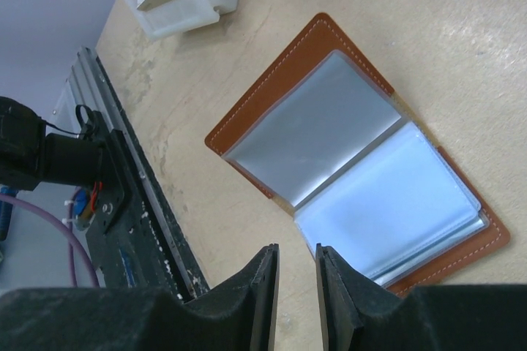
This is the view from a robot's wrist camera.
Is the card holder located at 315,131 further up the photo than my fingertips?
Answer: Yes.
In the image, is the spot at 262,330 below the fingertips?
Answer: Yes.
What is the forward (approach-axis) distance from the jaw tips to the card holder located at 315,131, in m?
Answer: Approx. 0.07 m.
